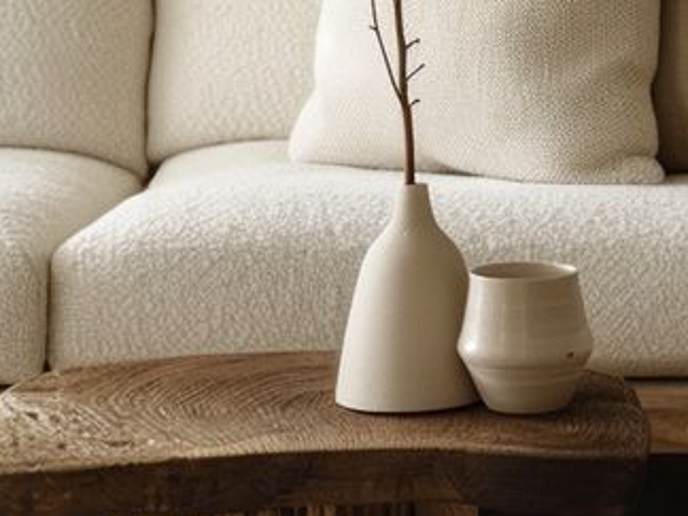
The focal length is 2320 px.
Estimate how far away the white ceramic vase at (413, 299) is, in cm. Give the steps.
Edges: (406, 183), (417, 415)
Real size ≈ 19.5 cm
Size in the image = √((417 − 406)² + (415 − 183)²) = 232 px
Distance = focal length × real size ÷ size in the image = 2320 × 19.5 ÷ 232 = 195.0 cm
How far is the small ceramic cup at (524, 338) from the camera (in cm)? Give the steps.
Edges: (524, 262), (524, 417)
Real size ≈ 12.8 cm
Size in the image = 417 − 262 = 155 px
Distance = focal length × real size ÷ size in the image = 2320 × 12.8 ÷ 155 = 191.6 cm
